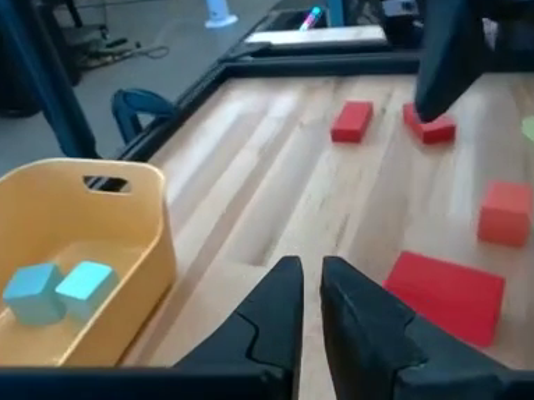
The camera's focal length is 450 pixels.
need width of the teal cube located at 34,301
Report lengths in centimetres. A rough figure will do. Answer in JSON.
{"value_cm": 3}
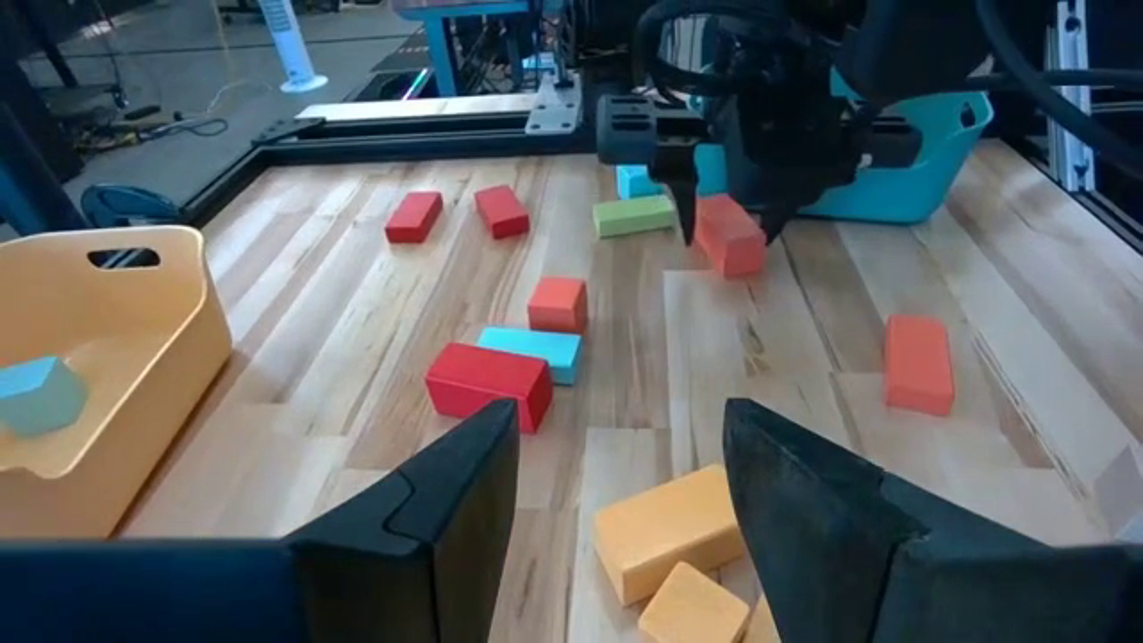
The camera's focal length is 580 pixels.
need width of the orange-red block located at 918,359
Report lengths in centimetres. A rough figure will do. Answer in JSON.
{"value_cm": 3}
